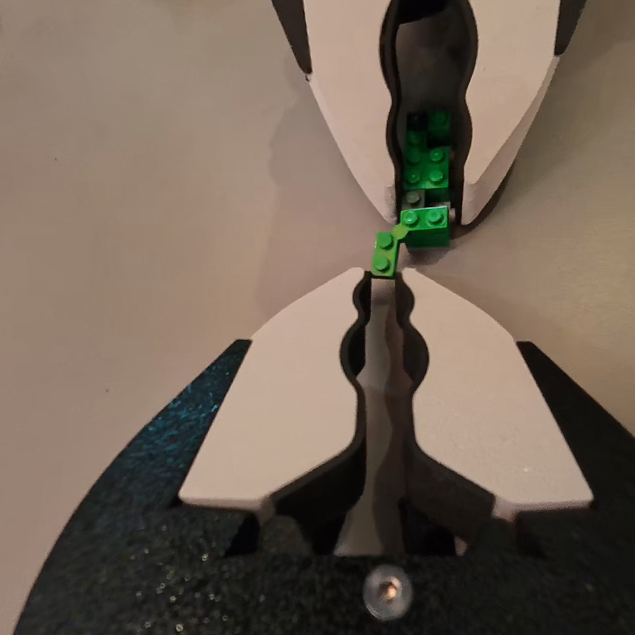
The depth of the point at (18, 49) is 26.9 centimetres.
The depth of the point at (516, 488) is 6.2 centimetres.
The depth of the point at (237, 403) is 8.3 centimetres.
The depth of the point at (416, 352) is 9.7 centimetres.
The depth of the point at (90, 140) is 22.6 centimetres.
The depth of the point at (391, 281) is 15.0 centimetres.
